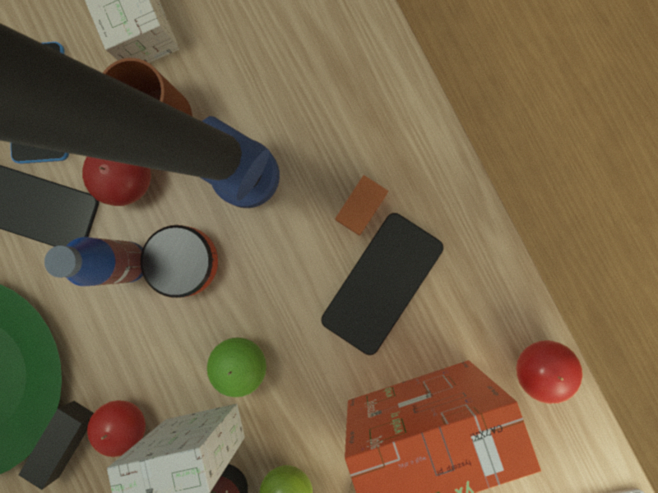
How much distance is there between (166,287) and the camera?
666 mm

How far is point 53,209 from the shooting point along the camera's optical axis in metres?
0.702

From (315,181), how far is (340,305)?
15.2 centimetres

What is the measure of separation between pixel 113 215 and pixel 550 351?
0.531m

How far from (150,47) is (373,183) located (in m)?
0.304

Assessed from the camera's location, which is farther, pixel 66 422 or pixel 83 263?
pixel 66 422

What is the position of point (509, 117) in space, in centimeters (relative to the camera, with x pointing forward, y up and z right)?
(143.7, 32.0, 44.8)

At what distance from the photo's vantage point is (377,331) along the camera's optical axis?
0.680 meters

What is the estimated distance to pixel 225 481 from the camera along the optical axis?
0.643 meters

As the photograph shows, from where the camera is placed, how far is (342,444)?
686 mm

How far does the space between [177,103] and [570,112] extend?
3.641 ft

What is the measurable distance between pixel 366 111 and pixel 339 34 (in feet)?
0.325

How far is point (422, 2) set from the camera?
1455 millimetres

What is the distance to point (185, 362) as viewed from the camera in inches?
27.46

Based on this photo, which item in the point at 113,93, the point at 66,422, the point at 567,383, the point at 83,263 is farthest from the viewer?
the point at 66,422

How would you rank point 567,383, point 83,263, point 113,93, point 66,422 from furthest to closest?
1. point 66,422
2. point 567,383
3. point 83,263
4. point 113,93

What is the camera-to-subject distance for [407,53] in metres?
0.696

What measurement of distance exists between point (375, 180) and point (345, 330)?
0.183m

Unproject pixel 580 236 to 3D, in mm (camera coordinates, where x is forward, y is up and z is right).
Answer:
(1421, 25, 617)

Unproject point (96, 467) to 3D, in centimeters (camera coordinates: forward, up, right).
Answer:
(69.9, -26.8, -28.1)

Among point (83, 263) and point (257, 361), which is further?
point (257, 361)

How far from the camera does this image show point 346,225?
26.12 inches

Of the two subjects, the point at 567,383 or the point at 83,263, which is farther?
the point at 567,383
